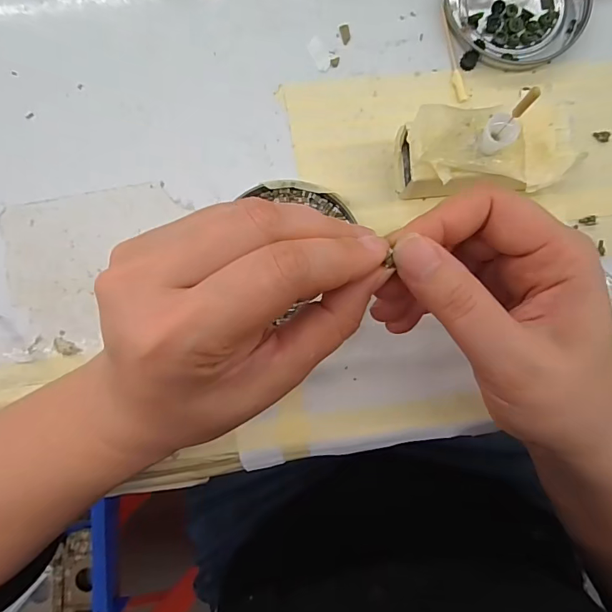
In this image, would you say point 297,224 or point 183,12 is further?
point 183,12

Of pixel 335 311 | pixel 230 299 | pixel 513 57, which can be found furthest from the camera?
pixel 513 57

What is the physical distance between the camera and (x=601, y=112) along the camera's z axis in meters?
0.231

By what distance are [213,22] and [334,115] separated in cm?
8.6

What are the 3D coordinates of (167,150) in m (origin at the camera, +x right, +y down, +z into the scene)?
(-0.075, -0.087, 0.252)

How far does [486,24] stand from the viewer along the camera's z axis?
0.237 meters

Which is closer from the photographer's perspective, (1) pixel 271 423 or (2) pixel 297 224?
(2) pixel 297 224

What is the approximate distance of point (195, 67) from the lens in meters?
0.252

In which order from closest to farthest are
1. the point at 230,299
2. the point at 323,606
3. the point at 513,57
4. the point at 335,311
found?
the point at 230,299, the point at 335,311, the point at 323,606, the point at 513,57

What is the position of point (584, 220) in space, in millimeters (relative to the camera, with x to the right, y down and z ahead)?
(154, -47, 229)

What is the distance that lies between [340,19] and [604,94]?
154 millimetres

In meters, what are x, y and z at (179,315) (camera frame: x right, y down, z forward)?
(-0.034, 0.002, 0.125)

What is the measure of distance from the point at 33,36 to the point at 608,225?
33.5 centimetres

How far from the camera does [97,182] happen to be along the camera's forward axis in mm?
255

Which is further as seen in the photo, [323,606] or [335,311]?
[323,606]

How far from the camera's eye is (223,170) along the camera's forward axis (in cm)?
24.8

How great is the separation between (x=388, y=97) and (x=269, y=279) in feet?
0.559

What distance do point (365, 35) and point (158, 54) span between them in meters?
0.116

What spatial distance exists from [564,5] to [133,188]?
0.263m

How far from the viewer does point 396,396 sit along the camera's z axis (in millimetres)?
237

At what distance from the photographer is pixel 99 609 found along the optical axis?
1.556 ft

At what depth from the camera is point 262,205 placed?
0.138 m

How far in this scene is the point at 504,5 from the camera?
0.233 m
